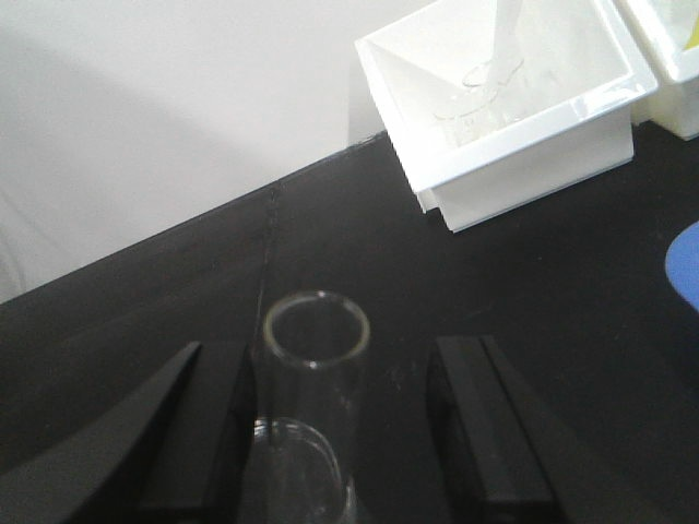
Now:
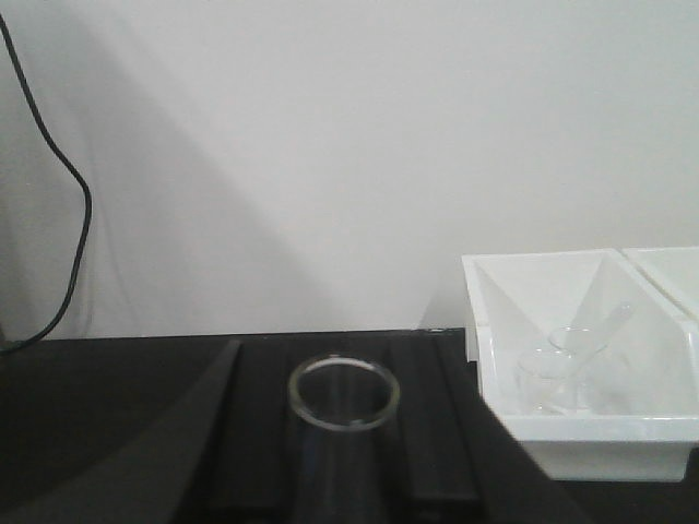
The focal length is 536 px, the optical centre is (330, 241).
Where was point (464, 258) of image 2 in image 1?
[357, 42]
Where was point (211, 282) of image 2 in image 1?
[119, 183]
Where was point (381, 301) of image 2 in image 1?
[301, 131]
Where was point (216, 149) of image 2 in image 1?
[47, 30]
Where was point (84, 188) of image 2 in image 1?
out of view
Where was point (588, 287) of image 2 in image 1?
[497, 17]
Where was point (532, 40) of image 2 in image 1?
out of view
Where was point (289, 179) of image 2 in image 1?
[143, 33]
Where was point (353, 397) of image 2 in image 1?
on the gripper
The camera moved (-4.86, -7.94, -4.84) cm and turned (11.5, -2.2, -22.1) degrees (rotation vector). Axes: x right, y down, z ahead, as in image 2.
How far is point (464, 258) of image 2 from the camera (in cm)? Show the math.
Same point in image 1: (357, 42)
Lens distortion: small
With the camera's turn undone = (357, 42) rotated by (-11.5, 2.2, 22.1) degrees = (425, 181)
Disparity in y = 181 - 258 = -77 px
Pixels from centre = 181 - 241 = -60 px
Depth = (focal length * move down - pixels from centre * move ahead) / disparity = (536 * (-7.94) - (-60) * (-4.84)) / (-77) = (-4255.84 - 290.4) / (-77) = -4546.24 / (-77) = 59.0 cm
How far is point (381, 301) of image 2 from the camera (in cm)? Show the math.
Same point in image 1: (301, 131)
Lens distortion: small
With the camera's turn undone = (301, 131) rotated by (-11.5, 2.2, 22.1) degrees = (344, 239)
Disparity in y = 239 - 301 = -62 px
Pixels from centre = 239 - 241 = -2 px
Depth = (focal length * move down - pixels from centre * move ahead) / disparity = (536 * (-7.94) - (-2) * (-4.84)) / (-62) = (-4255.84 - 9.68) / (-62) = -4265.52 / (-62) = 68.8 cm
